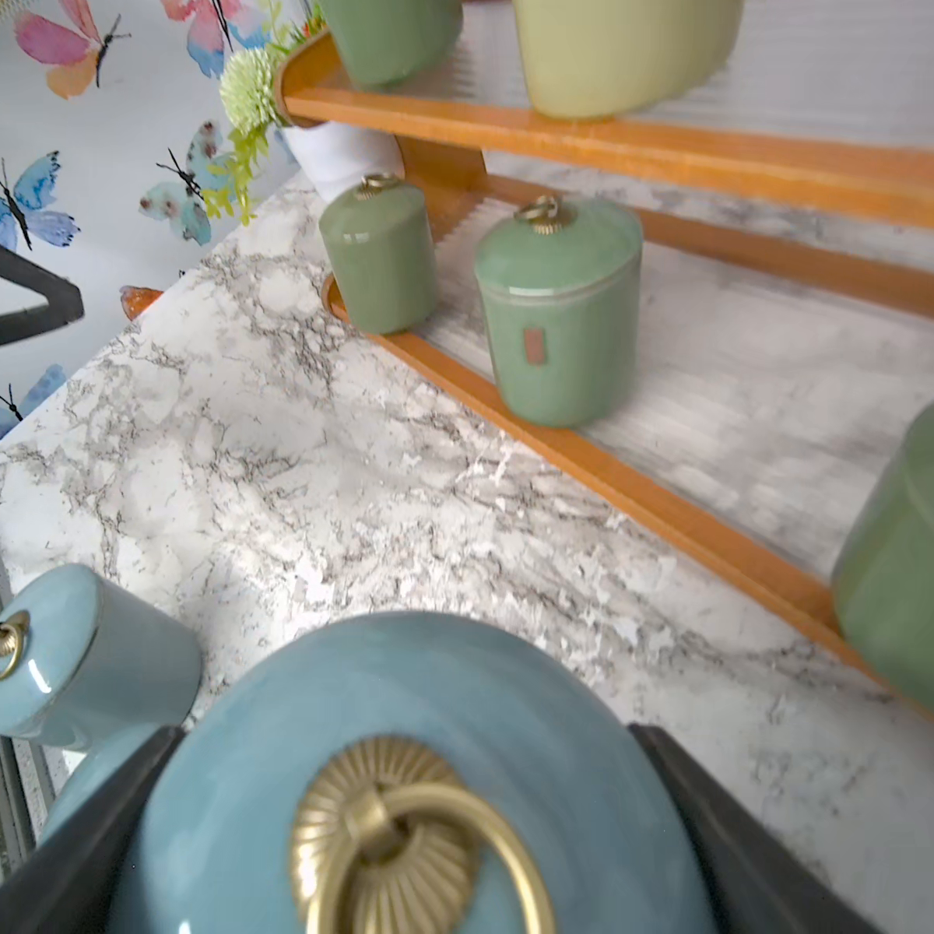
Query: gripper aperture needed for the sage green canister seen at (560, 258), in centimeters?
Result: 7.3 centimeters.
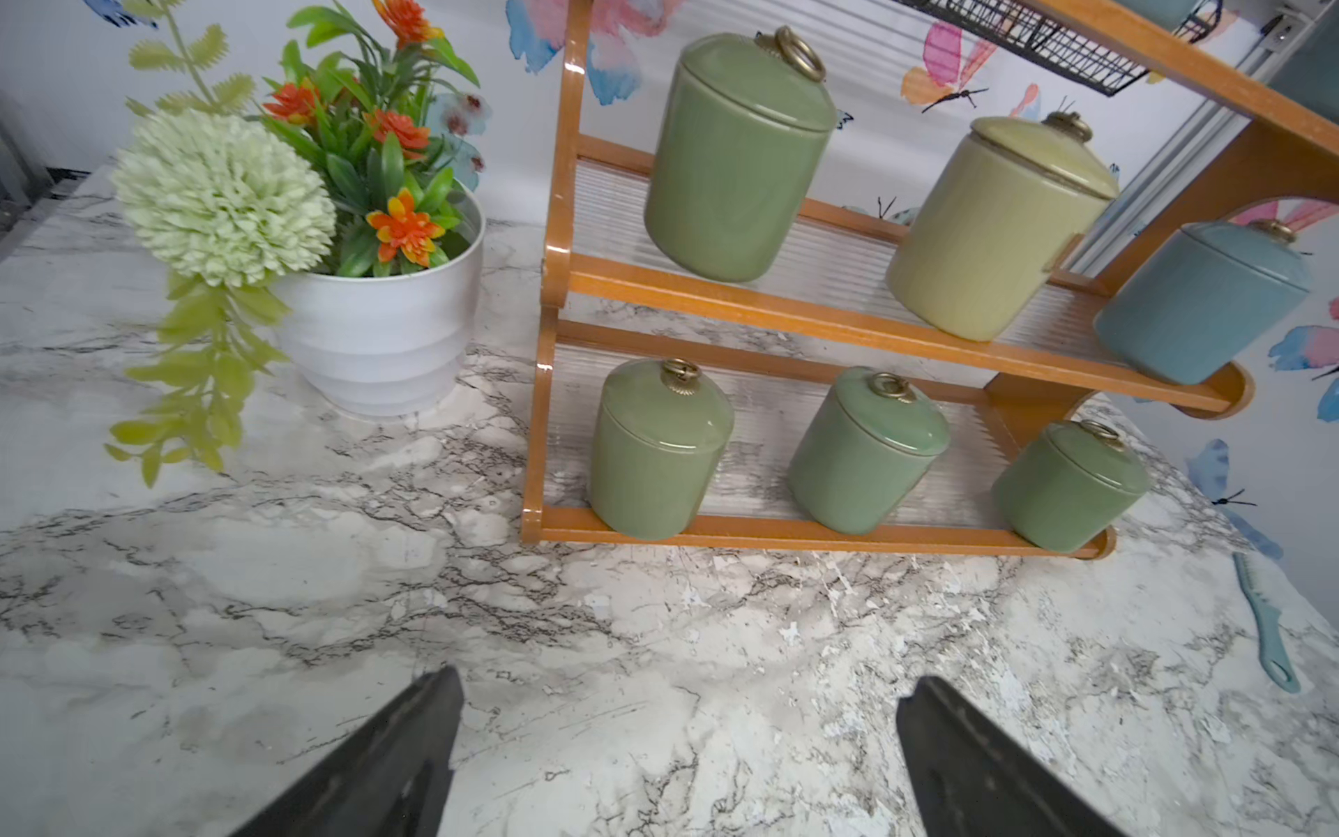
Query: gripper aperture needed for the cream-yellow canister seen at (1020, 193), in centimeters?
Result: 7.1 centimeters.
